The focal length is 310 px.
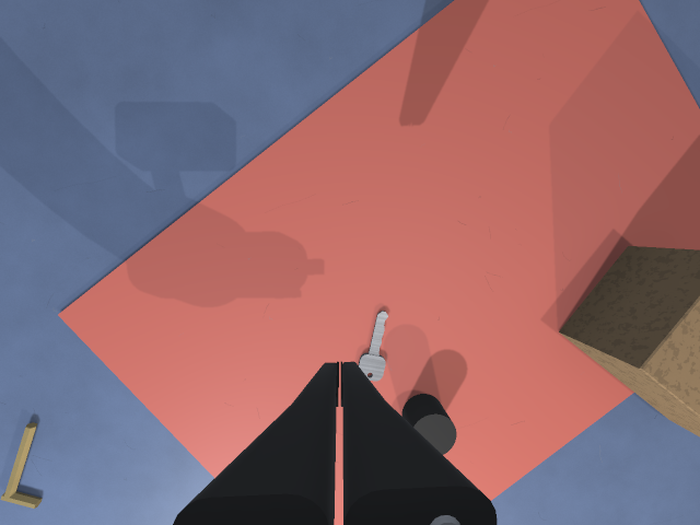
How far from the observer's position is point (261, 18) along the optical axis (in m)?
0.198

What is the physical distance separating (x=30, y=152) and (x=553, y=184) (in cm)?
35.1

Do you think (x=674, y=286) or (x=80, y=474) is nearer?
(x=674, y=286)

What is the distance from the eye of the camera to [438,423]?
0.674 feet

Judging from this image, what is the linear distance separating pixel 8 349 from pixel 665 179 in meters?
0.477

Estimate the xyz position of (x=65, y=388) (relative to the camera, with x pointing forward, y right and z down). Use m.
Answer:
(0.215, -0.199, 0.088)

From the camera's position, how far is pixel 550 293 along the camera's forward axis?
228mm

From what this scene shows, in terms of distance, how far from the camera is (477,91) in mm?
209

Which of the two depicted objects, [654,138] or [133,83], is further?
[654,138]

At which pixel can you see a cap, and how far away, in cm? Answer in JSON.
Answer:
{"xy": [431, 421], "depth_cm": 20.5}

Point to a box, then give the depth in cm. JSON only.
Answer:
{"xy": [648, 328], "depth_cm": 18.0}

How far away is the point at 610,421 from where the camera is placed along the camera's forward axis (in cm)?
24.6

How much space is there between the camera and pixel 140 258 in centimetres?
20.7

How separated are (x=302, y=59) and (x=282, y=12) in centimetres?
3.0

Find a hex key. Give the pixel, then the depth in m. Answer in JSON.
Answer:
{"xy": [18, 471], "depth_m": 0.215}

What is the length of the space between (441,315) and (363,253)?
73mm

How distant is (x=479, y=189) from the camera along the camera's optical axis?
0.216m

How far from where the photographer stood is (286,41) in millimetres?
200

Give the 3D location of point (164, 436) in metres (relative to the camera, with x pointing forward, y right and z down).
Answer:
(0.224, -0.134, 0.126)
